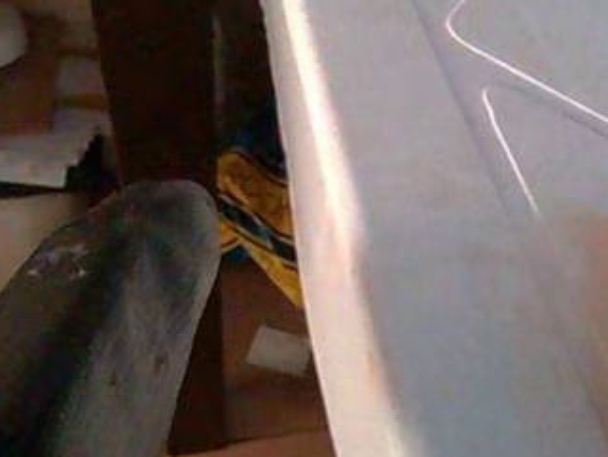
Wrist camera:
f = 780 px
Measure how far the spot at pixel <116, 241> and the spot at pixel <169, 184> are from each other. Answer in inches.
0.7

Measure how far the spot at pixel <436, 327> and the spot at pixel <440, 399> are from each other. Answer in inches.
0.5

Measure how far the spot at pixel <389, 101> and the spot at pixel <497, 363> are from each other. Answer in inches.
2.4

Tell me the distance from the viewpoint to the spot at pixel <116, 241>. Answer in inches.
3.2

